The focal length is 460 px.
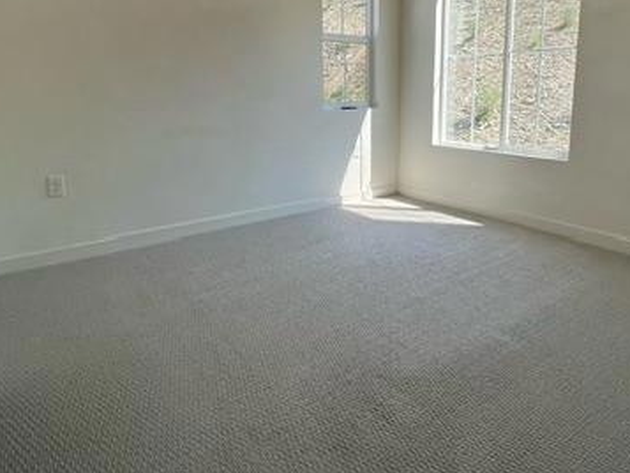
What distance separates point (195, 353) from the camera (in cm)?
200

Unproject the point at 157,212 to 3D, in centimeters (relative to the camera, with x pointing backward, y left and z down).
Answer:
(-325, 105, -20)

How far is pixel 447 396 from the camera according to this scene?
167 cm

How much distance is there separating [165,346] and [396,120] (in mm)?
2998

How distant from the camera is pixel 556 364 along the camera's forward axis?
5.86 ft

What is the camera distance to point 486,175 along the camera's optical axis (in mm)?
3553

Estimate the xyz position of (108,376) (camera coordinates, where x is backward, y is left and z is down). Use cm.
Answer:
(-189, 75, 50)

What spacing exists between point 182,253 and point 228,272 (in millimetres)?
494

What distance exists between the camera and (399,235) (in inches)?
128

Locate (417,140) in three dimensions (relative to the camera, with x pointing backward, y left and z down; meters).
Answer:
(-4.12, -0.97, -0.92)

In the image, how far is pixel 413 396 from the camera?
1680 mm

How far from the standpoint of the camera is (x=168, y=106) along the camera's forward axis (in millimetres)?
3065

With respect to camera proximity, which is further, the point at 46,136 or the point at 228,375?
the point at 46,136

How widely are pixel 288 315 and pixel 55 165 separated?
1723 mm

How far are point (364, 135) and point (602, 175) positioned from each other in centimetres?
197

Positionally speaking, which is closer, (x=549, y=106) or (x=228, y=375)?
(x=228, y=375)

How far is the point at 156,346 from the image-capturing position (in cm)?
206

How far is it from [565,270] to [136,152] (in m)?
2.75

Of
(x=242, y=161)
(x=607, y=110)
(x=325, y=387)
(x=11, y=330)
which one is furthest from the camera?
(x=242, y=161)

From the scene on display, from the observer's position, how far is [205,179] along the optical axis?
3359mm

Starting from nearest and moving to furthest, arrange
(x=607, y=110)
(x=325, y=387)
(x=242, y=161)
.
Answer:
(x=325, y=387) → (x=607, y=110) → (x=242, y=161)

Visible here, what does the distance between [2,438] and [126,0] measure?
2.35 m
